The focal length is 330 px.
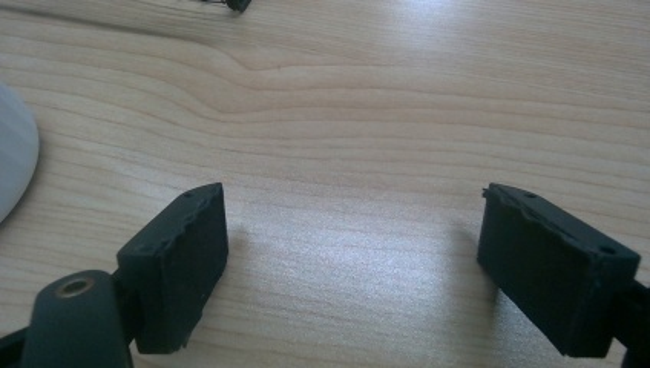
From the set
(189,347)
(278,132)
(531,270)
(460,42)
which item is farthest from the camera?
(460,42)

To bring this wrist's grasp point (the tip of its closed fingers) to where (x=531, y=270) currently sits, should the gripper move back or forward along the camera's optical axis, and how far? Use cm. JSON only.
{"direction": "back", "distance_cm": 4.1}

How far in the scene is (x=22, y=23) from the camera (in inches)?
6.22

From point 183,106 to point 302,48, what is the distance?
0.191ft

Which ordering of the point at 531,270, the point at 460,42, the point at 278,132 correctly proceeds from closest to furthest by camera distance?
1. the point at 531,270
2. the point at 278,132
3. the point at 460,42

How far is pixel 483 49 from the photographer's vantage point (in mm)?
149

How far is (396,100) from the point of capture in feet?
0.442

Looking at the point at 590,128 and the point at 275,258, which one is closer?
the point at 275,258

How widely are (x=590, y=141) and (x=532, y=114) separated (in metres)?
0.023

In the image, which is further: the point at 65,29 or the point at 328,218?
the point at 65,29

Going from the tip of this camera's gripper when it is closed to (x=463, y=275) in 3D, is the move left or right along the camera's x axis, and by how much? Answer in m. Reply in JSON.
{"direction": "right", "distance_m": 0.034}

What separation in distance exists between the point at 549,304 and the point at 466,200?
0.050 metres

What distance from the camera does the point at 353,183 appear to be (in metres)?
0.117

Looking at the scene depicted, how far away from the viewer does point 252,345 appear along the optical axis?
0.303 ft

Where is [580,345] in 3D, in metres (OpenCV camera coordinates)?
(0.048, 0.031, 0.062)

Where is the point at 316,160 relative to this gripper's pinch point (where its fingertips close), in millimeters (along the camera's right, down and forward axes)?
(-12, -15, 9)

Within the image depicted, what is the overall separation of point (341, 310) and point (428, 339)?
0.084 ft

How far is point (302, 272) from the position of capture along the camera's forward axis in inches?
4.02

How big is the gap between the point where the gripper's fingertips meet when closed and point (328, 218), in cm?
0.9

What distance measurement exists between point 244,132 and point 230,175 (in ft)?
0.063

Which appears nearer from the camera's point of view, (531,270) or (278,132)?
(531,270)

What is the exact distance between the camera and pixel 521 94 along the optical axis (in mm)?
136

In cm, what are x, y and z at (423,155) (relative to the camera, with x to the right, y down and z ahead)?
(3.6, -1.0, 12.2)

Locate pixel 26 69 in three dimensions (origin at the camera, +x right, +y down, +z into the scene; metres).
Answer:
(-0.129, -0.049, 0.143)

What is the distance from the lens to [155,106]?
133mm

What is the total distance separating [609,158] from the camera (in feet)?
0.397

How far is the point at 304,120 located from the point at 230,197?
4.1cm
